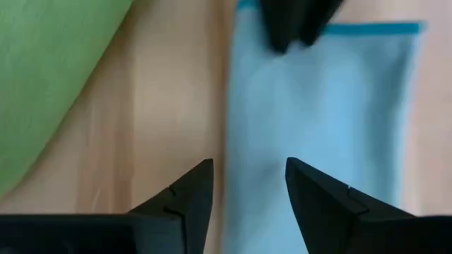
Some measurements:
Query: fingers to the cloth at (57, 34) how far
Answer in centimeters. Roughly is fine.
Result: 9 cm.
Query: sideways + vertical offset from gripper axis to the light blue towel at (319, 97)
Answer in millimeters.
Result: 46 mm right, then 24 mm up.
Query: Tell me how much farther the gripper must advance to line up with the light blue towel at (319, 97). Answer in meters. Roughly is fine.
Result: 0.04 m.
